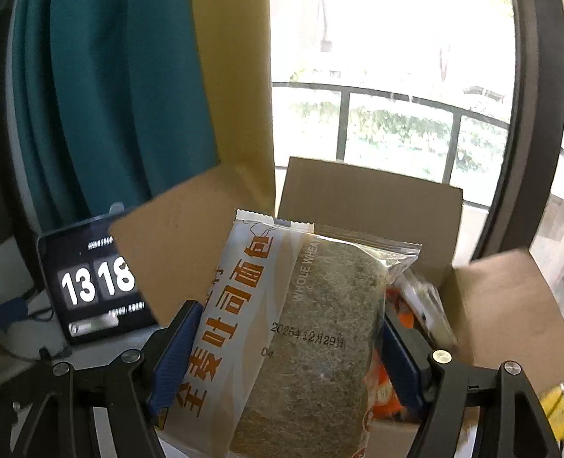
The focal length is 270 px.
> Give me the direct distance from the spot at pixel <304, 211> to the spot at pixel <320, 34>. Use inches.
32.4in or so.
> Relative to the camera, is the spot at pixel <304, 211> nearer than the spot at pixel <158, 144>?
No
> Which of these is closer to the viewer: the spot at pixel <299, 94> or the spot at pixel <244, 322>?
The spot at pixel <244, 322> is nearer the lens.
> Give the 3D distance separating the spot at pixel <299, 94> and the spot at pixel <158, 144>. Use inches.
About 62.6in apart.
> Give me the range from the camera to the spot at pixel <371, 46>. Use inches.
Close to 53.0in.
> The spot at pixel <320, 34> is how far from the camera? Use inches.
About 31.5in.
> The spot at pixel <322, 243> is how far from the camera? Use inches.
The depth is 4.8in.
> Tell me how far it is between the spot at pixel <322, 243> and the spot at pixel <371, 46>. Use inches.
Best guess: 70.0in.
